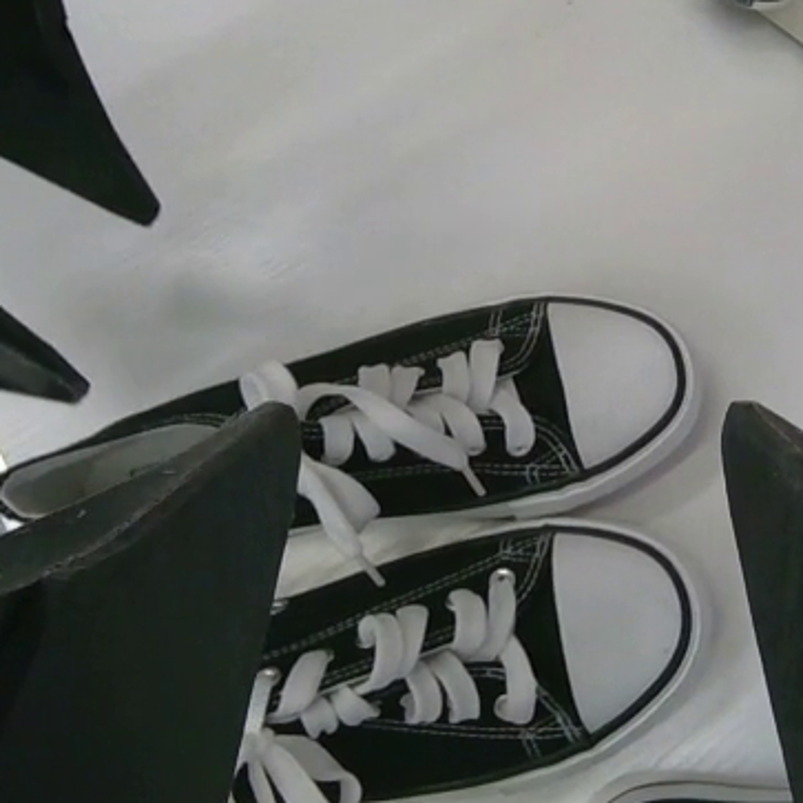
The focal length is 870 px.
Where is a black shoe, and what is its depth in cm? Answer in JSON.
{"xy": [509, 649], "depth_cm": 29.1}
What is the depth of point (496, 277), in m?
0.39
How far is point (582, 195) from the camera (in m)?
0.41
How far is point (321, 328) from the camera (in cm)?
38.6
